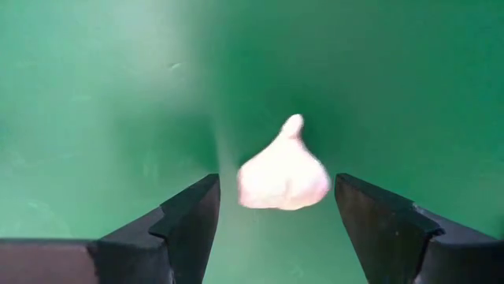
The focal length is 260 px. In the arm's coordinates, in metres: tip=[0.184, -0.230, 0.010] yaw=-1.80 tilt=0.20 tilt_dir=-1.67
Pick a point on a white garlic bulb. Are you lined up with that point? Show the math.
White garlic bulb: at (284, 173)
Where the gripper would land: (277, 188)
Gap right in the image ≈ 0.002 m
Gap up in the image ≈ 0.008 m
Image right, in the arm's axes = (cos(yaw), sin(yaw)) = (cos(-1.80), sin(-1.80)) = (-0.227, -0.974)
Image up, in the arm's axes = (-sin(yaw), cos(yaw)) = (0.974, -0.227)
Move = gap right · image right + gap up · image up = 0.002 · (-0.227, -0.974) + 0.008 · (0.974, -0.227) = (0.007, -0.004) m
Target = tip + move = (0.184, -0.230) + (0.007, -0.004) = (0.191, -0.234) m
Length of the move = √(0.007² + (-0.004)²) = 0.008 m
Lined up (within 0.02 m)? 0.008 < 0.02, so yes
